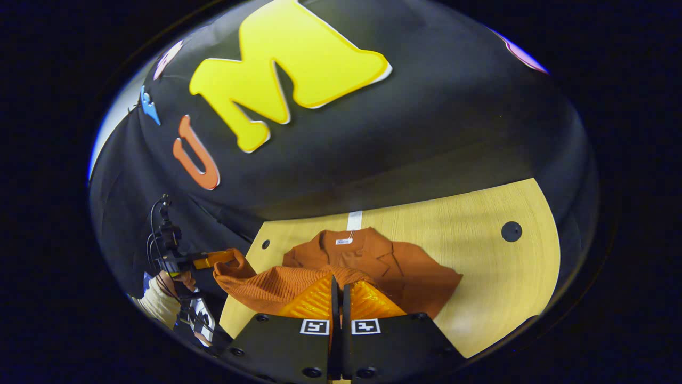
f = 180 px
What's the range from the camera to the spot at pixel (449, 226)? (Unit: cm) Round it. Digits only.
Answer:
36
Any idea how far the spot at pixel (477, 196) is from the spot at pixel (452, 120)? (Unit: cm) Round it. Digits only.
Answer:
27
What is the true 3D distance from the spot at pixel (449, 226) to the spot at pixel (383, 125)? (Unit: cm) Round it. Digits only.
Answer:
31
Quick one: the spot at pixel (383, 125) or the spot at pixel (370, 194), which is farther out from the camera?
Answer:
spot at pixel (370, 194)
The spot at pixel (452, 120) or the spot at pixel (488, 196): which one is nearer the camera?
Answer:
spot at pixel (452, 120)
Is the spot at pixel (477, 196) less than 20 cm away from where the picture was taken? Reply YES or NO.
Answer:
NO
